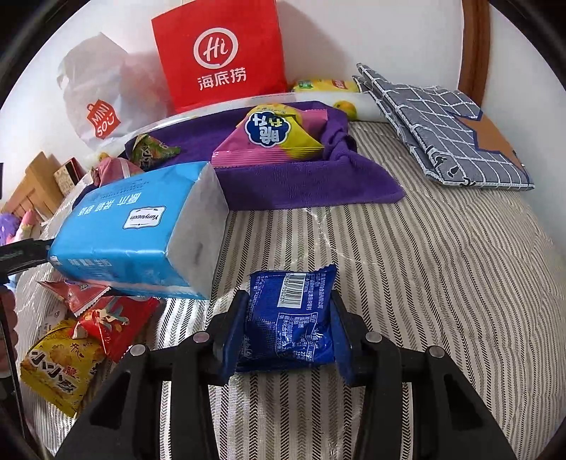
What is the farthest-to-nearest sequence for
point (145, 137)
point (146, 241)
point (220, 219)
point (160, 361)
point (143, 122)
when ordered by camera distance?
1. point (143, 122)
2. point (145, 137)
3. point (220, 219)
4. point (146, 241)
5. point (160, 361)

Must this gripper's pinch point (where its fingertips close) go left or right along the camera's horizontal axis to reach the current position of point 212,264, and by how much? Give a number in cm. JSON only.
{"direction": "left", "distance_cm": 5.1}

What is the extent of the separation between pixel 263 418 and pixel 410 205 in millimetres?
196

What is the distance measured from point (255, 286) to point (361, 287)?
0.065m

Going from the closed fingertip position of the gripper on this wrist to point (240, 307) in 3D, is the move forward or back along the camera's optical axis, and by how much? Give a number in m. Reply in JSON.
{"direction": "back", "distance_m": 0.030}

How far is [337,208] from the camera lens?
0.580 feet

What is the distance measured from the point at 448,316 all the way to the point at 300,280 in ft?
0.334

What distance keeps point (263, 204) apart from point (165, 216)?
0.091 m

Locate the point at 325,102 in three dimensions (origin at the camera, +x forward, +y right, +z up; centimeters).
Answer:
(29.1, 6.0, 21.8)

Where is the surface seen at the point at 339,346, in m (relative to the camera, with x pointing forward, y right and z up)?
(0.080, 0.021, -0.043)

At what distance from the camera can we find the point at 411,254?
14.1 centimetres

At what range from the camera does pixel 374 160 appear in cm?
22.9

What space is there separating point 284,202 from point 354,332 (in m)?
0.123

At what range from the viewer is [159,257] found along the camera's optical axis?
0.090 meters

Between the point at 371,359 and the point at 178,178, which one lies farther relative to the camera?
the point at 178,178

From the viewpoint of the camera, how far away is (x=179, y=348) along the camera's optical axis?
67 mm

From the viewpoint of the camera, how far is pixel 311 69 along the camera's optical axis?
0.366m

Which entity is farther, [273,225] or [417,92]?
[417,92]

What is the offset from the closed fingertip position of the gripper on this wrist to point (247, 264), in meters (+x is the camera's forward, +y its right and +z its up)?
(0.019, -0.028, 0.020)

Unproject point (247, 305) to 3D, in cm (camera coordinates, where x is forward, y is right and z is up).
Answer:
(10.9, -2.1, -3.4)

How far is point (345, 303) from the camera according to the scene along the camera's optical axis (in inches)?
4.90

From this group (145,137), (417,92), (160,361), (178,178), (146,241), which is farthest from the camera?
(417,92)

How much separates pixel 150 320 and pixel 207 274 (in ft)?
0.183

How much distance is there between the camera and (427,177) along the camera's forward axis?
0.664ft

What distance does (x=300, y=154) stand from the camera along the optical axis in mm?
188

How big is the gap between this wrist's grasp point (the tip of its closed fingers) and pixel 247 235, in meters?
0.063

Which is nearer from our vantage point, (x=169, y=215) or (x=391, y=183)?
(x=169, y=215)
